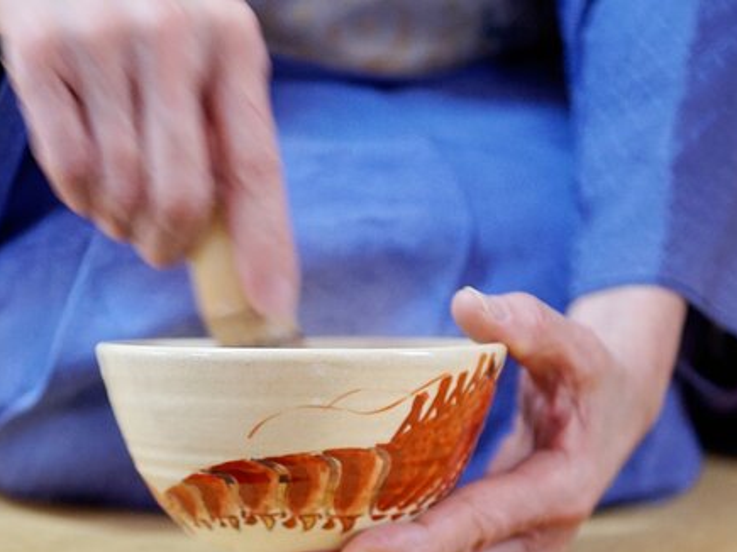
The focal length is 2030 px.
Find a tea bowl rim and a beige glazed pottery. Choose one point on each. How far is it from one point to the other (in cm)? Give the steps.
Tea bowl rim: at (309, 349), depth ~ 58.6 cm
Beige glazed pottery: at (297, 441), depth ~ 59.6 cm
Offset across the image ~ 2.7 cm
Depth offset = 59.6 - 58.6 = 1.0 cm
Distance = sqrt(offset across the image**2 + depth offset**2) = sqrt(2.7**2 + 1.0**2) = 2.9 cm
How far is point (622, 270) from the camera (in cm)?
73.9
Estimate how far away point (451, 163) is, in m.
0.780
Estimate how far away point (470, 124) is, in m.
0.806
